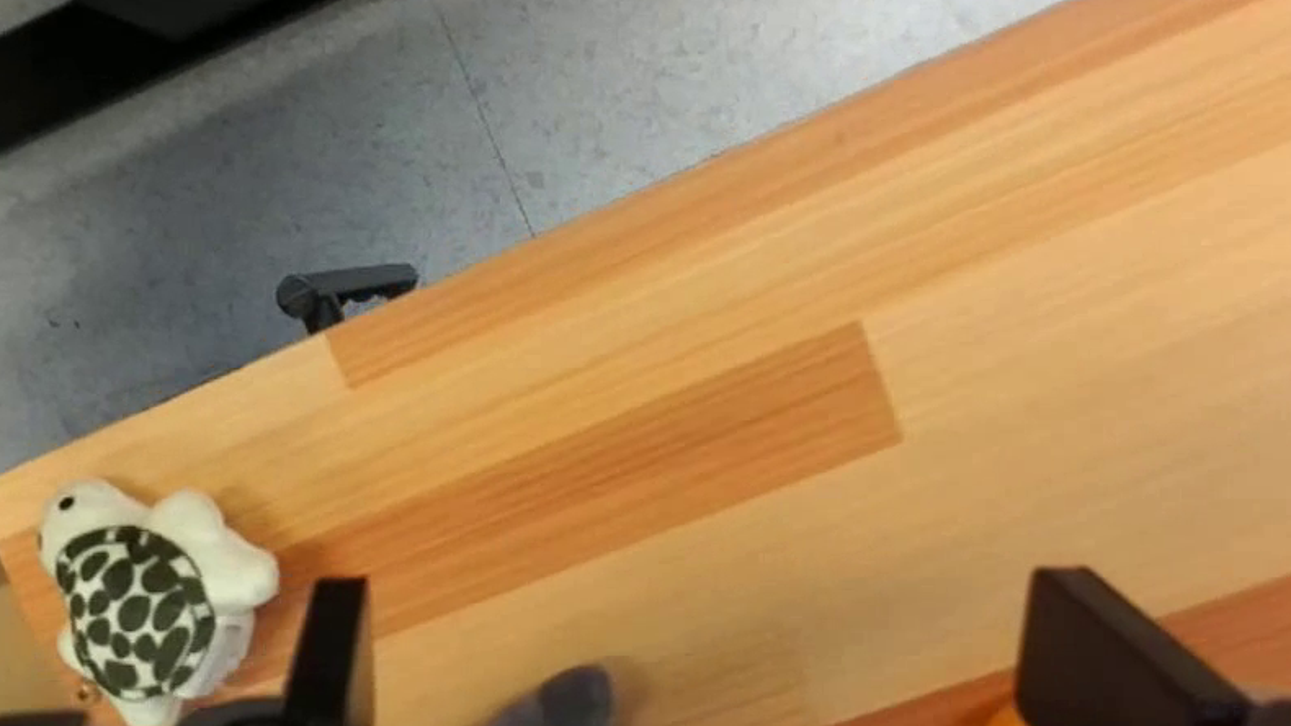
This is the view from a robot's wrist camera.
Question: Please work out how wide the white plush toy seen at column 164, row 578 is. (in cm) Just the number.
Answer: 6.5

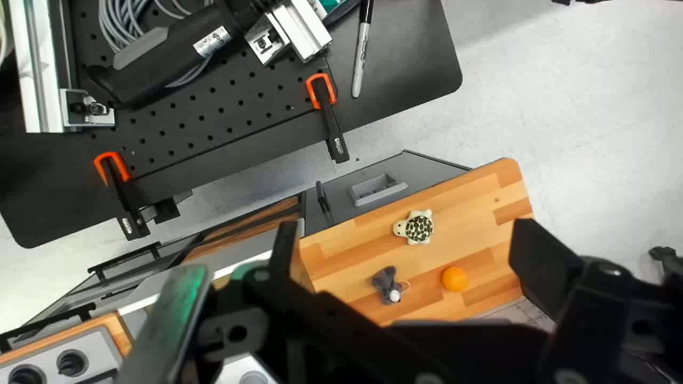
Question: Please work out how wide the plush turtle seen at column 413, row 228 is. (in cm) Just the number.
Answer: 6.8

